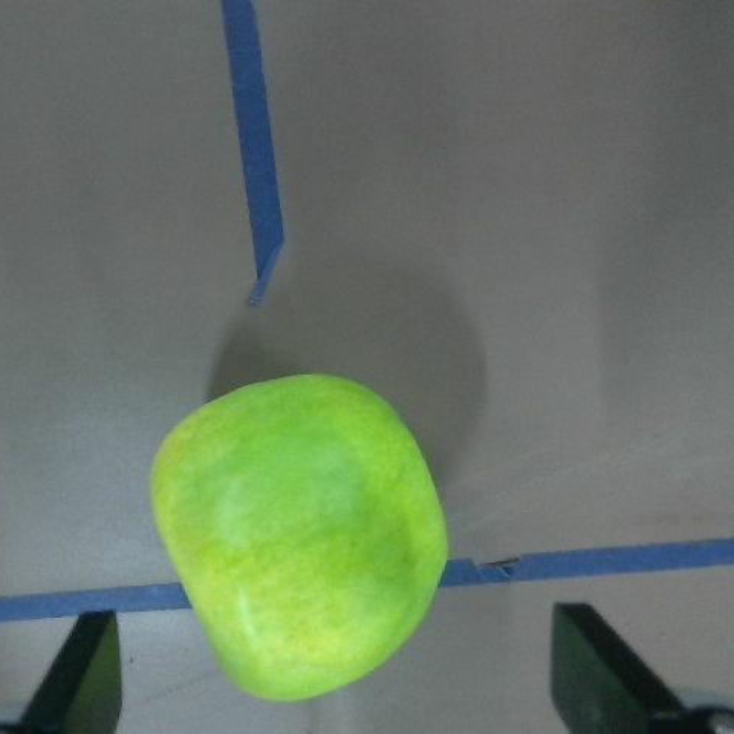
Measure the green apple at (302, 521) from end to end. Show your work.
True span ≈ 7.7 cm
Edge pixels: (243, 386), (369, 670)
Apparent span = √((369 − 243)² + (670 − 386)²) = 311 px
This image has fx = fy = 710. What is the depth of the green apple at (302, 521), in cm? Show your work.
Distance = focal length × true span / apparent span = 710 × 7.7 / 311 = 17.6 cm
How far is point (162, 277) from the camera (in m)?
0.227
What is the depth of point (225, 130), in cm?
21.6
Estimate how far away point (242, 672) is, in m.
0.172
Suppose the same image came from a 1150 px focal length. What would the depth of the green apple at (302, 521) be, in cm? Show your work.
Distance = focal length × true span / apparent span = 1150 × 7.7 / 311 = 28.5 cm
